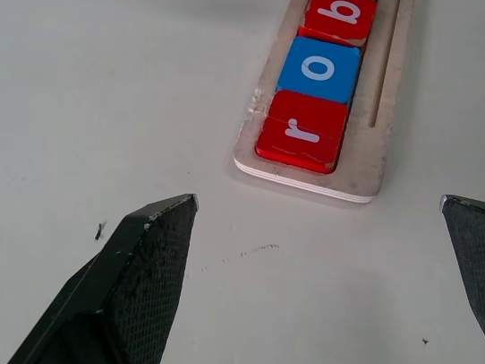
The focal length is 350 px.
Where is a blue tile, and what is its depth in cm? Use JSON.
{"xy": [319, 69], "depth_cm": 15.1}
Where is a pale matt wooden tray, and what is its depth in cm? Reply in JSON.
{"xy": [354, 181], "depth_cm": 13.7}
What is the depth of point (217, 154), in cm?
14.6
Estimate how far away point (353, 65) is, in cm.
15.2
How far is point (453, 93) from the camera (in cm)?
15.7
